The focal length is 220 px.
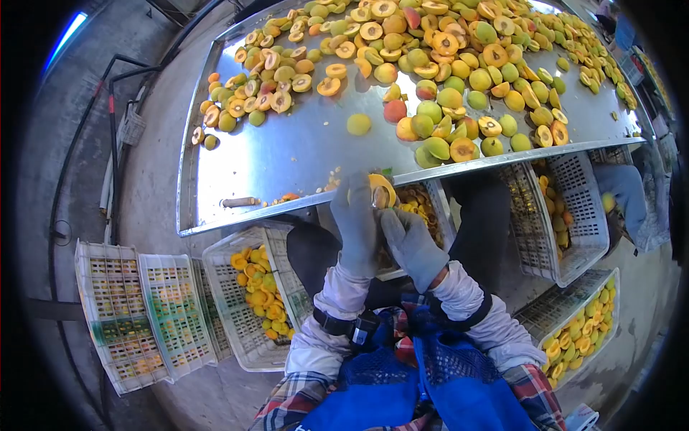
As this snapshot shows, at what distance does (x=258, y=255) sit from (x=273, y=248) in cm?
22.8

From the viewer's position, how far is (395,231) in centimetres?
27.7

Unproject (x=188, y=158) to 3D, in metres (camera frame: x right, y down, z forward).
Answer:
(-0.613, -0.200, 0.641)

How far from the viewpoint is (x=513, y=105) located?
1.342 feet

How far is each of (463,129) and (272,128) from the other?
0.506m

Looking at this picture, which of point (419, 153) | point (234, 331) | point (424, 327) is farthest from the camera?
point (234, 331)

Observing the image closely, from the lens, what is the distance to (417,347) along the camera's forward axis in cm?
22.9

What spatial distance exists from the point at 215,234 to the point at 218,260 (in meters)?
0.295

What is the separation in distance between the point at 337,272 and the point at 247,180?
42.8 centimetres

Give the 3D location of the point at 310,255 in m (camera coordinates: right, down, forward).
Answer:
(-0.099, 0.104, 0.516)

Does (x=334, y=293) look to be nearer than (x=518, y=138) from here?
Yes

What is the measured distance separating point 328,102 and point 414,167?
29.2cm

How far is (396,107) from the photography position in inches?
18.72

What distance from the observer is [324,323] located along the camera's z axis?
12.19 inches

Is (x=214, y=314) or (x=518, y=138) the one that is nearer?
(x=518, y=138)

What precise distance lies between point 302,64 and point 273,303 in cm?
91.2

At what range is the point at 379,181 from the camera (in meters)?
0.287

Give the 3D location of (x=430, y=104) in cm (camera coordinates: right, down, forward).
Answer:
(18.2, -24.9, 44.5)

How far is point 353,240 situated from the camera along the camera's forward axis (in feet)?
0.939

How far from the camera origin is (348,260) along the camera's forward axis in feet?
0.965

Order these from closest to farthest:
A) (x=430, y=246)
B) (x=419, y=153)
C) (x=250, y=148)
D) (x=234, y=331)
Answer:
(x=430, y=246) → (x=419, y=153) → (x=250, y=148) → (x=234, y=331)

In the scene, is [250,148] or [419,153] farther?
[250,148]

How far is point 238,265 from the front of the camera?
0.862m
